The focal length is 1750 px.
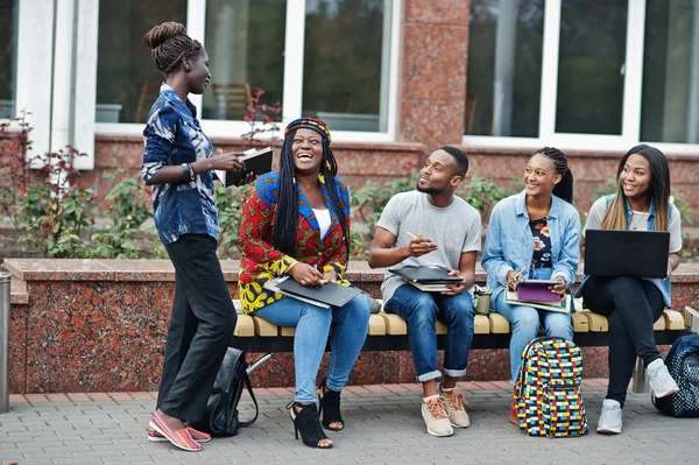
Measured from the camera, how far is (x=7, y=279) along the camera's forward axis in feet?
30.8

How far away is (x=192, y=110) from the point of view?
8.78 meters

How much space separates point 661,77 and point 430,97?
350 cm

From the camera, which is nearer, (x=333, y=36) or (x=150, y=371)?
(x=150, y=371)

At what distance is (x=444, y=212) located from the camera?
1000cm

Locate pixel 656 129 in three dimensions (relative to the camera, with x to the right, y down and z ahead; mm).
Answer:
(3437, -1148, 19584)

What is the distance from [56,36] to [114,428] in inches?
295

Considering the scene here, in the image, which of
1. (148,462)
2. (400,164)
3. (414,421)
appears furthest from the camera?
(400,164)

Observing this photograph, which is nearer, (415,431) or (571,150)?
(415,431)

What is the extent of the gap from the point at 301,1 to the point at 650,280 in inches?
321

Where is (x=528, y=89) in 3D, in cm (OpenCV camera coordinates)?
(194, -155, 1894)

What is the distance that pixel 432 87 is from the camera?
17.4 metres

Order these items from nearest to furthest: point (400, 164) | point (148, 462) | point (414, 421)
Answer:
point (148, 462)
point (414, 421)
point (400, 164)

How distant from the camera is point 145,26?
17189 mm

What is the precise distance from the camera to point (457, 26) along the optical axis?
17.3 metres

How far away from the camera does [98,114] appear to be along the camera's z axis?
1694 cm

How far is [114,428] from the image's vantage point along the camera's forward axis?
9.22m

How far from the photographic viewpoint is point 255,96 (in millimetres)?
17339

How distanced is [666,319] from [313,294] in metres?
2.47

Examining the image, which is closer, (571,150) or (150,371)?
(150,371)

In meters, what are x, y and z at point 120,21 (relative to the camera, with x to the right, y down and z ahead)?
(-2.23, -2.05, 17.04)

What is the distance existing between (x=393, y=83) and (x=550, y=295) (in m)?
8.21

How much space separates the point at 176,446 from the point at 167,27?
81.6 inches
